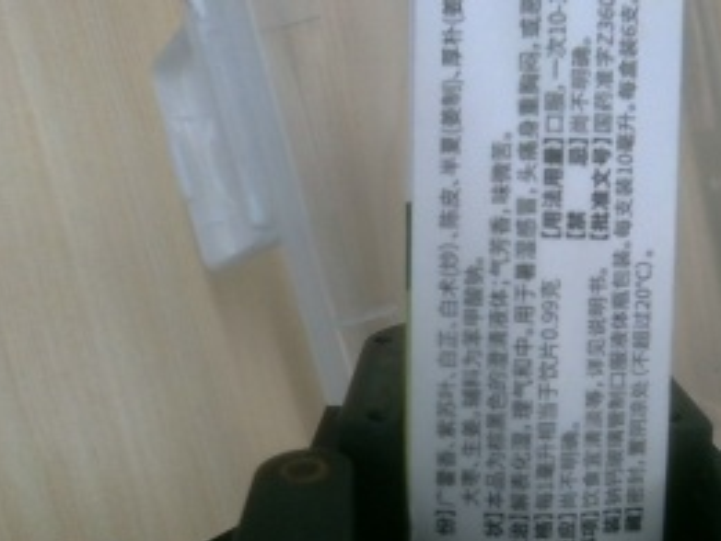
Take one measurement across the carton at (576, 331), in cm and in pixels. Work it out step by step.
Real size ≈ 3.0 cm
Endpoints: (410, 329), (670, 333)
Size in pixels = sqrt((670 - 410)^2 + (333 - 329)^2) = 260 px
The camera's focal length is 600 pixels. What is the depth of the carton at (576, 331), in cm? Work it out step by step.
Depth = focal length * real size / size in pixels = 600 * 3.0 / 260 = 6.9 cm
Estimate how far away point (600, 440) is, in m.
0.068
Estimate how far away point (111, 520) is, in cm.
26.3
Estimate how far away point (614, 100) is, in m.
0.066
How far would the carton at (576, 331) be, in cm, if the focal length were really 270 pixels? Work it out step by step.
Depth = focal length * real size / size in pixels = 270 * 3.0 / 260 = 3.1 cm
